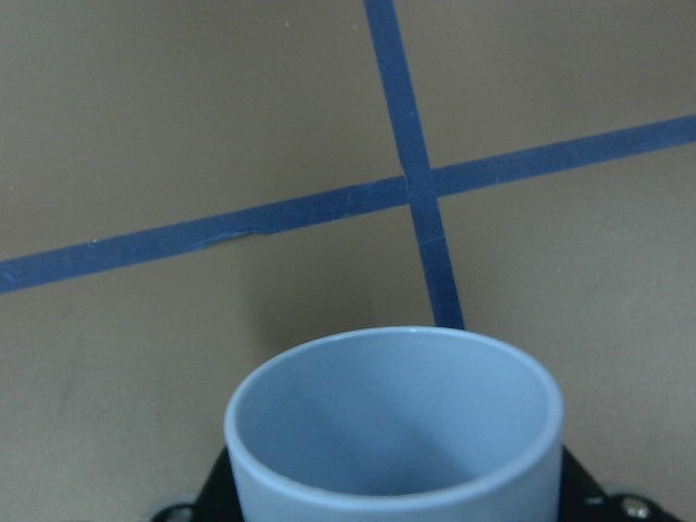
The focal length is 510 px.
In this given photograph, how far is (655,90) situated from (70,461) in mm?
242

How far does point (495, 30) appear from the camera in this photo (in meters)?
0.177

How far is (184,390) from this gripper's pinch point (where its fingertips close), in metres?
0.069

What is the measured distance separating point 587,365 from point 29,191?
7.88 inches

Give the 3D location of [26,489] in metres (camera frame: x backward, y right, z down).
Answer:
(-0.164, -0.105, 0.074)

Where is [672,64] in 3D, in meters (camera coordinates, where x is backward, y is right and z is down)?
(-0.185, 0.119, -0.073)

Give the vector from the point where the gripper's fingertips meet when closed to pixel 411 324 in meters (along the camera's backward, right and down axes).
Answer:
(-0.016, 0.009, -0.036)

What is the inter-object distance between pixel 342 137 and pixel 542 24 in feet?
0.272

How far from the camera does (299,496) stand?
0.105 m

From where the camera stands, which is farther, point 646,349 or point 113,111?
point 646,349

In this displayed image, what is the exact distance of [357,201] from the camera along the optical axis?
6.82 inches

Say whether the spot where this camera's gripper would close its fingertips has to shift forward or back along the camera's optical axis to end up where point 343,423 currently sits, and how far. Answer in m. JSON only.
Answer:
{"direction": "back", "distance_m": 0.019}

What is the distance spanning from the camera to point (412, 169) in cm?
17.5

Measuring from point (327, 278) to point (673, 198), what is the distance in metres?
0.131

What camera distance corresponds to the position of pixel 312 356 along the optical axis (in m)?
0.148

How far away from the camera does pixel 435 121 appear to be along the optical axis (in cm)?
17.6

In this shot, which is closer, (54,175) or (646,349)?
(54,175)

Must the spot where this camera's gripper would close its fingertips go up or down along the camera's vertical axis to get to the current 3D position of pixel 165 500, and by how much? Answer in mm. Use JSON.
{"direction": "down", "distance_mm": 22}

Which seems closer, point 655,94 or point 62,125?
point 62,125

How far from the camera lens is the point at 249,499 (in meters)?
0.113

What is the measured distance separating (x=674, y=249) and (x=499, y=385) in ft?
0.309

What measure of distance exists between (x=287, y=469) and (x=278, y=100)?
115mm

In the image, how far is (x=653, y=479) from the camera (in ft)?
0.616

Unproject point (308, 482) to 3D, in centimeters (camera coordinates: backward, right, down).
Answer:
(-13.4, -1.1, 5.8)

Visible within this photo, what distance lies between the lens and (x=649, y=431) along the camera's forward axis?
18.7 centimetres
